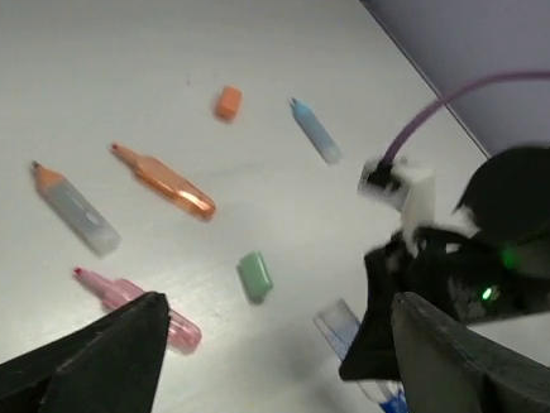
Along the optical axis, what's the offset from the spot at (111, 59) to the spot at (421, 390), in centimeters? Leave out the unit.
-45.9
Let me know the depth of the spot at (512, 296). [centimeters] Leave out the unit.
30.3
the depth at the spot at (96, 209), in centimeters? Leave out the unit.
45.3
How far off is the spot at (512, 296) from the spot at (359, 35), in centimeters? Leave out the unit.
65.4
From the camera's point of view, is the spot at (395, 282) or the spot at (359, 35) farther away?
spot at (359, 35)
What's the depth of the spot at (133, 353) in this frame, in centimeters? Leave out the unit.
11.9
